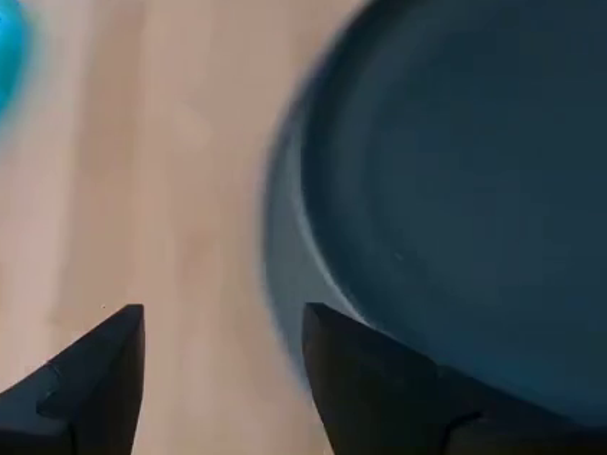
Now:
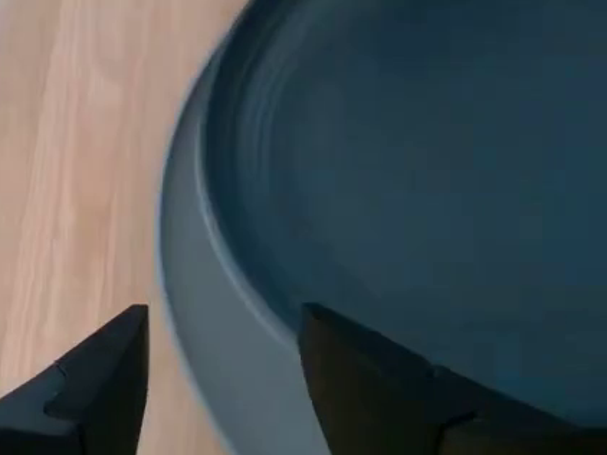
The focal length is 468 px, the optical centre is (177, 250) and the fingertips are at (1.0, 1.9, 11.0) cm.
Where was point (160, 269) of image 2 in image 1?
[266, 283]
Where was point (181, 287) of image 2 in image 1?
[284, 297]
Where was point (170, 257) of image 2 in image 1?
[274, 276]
